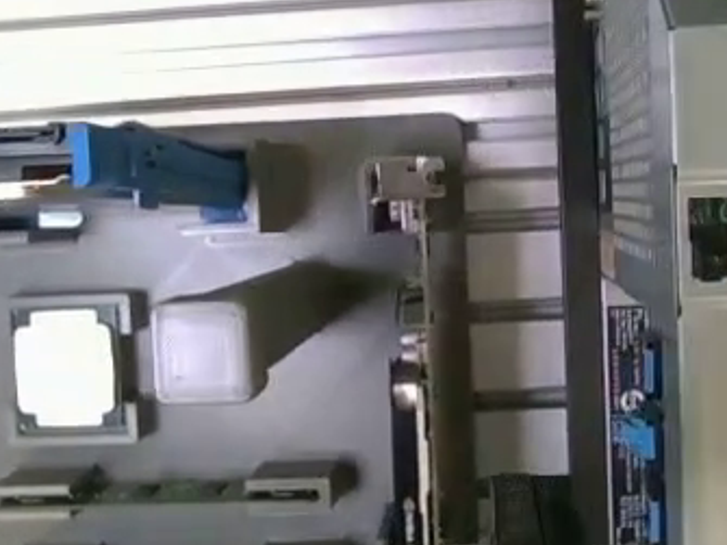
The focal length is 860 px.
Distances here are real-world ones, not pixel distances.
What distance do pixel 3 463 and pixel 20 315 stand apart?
0.070 m

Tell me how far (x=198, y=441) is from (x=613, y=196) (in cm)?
20.9

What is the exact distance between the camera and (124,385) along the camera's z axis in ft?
1.270

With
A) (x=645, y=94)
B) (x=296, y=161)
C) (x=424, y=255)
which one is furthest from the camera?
(x=296, y=161)

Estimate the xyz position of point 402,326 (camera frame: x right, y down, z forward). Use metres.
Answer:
(0.014, 0.019, 0.304)

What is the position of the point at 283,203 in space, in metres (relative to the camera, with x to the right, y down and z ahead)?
(-0.032, -0.029, 0.362)

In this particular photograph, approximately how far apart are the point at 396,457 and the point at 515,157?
0.467 ft

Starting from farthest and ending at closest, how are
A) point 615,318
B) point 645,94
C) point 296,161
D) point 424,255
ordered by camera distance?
1. point 296,161
2. point 615,318
3. point 424,255
4. point 645,94

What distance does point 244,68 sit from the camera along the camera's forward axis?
1.258 feet

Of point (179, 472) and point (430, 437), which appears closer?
point (430, 437)

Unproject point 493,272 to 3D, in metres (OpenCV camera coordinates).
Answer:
(0.058, 0.000, 0.373)

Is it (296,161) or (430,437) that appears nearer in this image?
(430,437)

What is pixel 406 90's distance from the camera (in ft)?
1.222

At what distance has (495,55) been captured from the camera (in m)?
0.365

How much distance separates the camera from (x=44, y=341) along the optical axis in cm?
38.2

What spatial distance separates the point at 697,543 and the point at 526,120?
213mm

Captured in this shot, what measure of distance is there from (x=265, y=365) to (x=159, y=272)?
0.504ft

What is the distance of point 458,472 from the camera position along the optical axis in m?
0.376

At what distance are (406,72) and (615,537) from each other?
0.716 ft

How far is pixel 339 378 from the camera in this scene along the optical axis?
376mm

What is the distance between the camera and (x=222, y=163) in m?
0.323

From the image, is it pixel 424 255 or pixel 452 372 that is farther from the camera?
pixel 452 372

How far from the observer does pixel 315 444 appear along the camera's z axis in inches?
14.95
